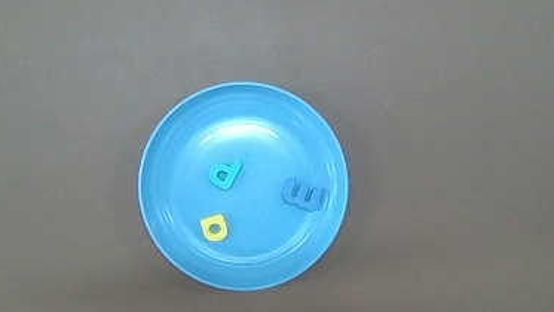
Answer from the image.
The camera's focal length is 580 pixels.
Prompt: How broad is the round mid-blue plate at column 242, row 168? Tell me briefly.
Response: Just about 19.8 centimetres.

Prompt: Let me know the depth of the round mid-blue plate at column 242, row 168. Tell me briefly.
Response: It's about 56.0 centimetres away.

